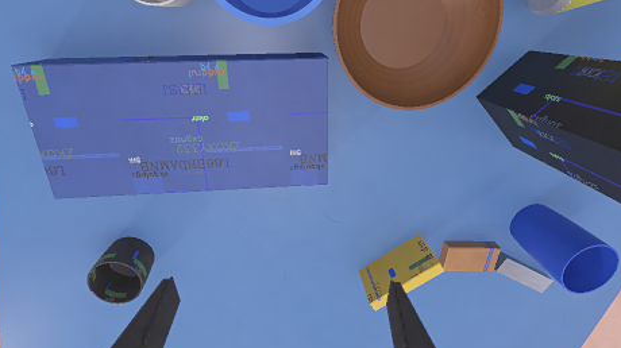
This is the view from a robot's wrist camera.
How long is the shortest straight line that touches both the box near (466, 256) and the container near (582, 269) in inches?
0.7 inches
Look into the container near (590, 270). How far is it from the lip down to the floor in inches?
2.5 inches
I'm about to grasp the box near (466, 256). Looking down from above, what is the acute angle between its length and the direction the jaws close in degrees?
4°
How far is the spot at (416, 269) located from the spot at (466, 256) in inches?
2.6 inches
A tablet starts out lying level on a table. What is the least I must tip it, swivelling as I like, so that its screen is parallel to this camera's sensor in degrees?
24°
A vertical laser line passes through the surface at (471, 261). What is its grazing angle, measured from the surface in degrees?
90°
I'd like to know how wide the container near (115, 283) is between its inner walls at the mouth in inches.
1.5 inches
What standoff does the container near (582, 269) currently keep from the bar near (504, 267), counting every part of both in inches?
0.7 inches
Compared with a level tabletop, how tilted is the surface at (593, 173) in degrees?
90°
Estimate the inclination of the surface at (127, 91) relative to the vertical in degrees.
90°
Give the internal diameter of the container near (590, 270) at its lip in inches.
1.8 inches
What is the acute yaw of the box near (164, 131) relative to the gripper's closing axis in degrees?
1°
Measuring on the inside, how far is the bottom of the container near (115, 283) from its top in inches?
1.2 inches
